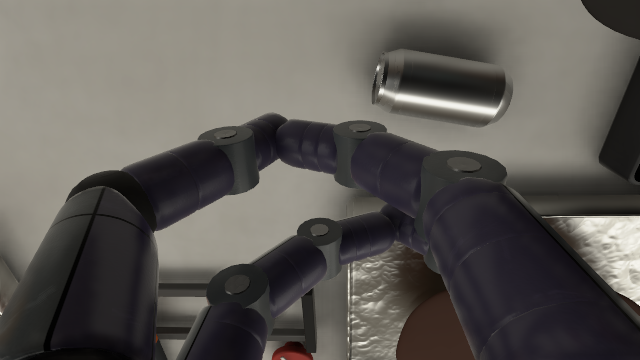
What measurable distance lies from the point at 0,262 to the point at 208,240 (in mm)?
324

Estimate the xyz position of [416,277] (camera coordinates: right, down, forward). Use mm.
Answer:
(139, 141, 471)

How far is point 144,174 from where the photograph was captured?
91mm

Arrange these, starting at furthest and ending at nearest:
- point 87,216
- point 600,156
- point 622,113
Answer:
point 600,156
point 622,113
point 87,216

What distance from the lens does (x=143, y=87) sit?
1.176 ft

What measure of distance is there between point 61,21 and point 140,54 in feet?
0.260

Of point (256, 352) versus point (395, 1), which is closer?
point (256, 352)

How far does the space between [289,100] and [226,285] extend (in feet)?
0.908

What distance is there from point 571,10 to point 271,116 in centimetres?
33.5

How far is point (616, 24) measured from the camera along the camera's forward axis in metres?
0.243

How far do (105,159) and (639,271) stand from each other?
72.1cm

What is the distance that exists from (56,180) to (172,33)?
0.851 ft

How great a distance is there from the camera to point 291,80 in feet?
1.142

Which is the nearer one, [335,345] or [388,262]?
[388,262]

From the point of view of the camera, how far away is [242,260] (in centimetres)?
47.6

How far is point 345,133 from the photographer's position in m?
0.112

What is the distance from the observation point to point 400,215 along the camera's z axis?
0.487ft

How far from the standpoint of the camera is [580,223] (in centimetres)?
41.4

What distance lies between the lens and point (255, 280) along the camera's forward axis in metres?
0.113

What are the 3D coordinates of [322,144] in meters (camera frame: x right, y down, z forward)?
(0.001, -0.013, 0.117)

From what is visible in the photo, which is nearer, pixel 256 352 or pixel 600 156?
pixel 256 352

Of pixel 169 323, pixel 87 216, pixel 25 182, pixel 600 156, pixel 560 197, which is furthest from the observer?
pixel 169 323

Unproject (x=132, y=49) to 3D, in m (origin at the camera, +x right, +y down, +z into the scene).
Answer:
(-0.195, -0.136, 0.339)
